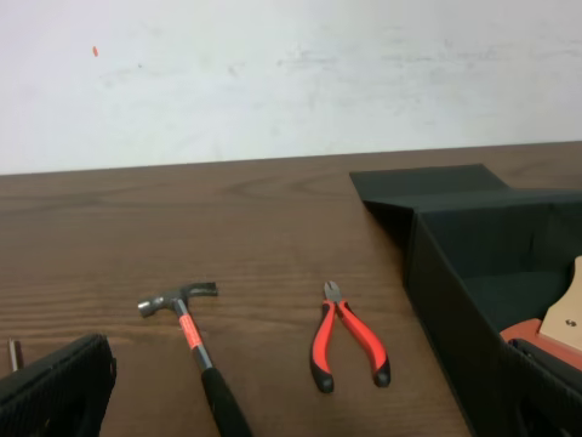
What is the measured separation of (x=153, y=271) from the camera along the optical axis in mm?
394

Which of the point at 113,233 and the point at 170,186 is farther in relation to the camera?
the point at 170,186

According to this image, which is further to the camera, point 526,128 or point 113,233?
point 526,128

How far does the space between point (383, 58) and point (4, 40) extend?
0.496m

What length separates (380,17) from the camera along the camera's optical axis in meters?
0.515

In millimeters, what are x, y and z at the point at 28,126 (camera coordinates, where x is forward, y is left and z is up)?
(571, 373, 130)

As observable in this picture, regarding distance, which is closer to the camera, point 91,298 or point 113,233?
point 91,298

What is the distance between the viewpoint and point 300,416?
0.256 meters

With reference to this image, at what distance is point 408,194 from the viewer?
0.497m

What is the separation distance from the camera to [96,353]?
9.1 cm

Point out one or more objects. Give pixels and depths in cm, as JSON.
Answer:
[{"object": "hammer", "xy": [200, 352], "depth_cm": 29.5}, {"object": "screwdriver", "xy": [15, 352], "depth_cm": 31.3}]

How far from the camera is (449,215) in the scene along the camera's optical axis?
315 millimetres

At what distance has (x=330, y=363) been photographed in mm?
289

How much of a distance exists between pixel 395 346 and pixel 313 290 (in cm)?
9.0

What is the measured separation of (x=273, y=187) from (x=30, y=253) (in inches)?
11.27

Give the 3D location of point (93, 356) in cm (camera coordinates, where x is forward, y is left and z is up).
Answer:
(9.0, 4.4, -3.1)

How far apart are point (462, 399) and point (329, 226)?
236 mm

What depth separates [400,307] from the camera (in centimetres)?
33.4
